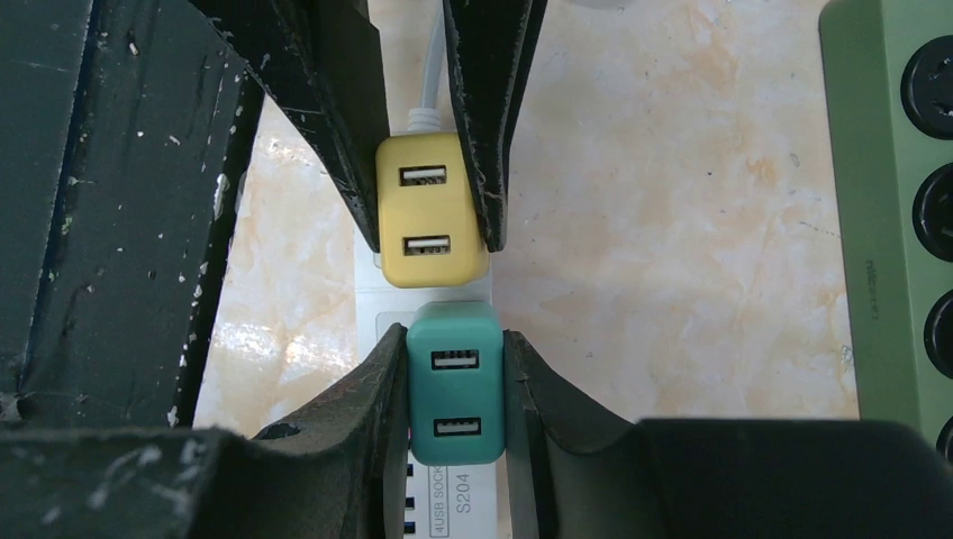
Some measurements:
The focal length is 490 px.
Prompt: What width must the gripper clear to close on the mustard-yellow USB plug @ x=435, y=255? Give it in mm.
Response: 24 mm

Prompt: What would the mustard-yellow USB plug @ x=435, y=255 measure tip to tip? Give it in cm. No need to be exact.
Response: 4 cm

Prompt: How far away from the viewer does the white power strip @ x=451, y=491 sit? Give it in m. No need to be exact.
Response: 0.17 m

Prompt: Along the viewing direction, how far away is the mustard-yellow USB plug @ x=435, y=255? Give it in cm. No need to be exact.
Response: 12 cm

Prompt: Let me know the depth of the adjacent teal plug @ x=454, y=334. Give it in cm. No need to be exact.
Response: 13 cm

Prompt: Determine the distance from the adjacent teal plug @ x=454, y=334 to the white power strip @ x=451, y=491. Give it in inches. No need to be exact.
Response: 3 in

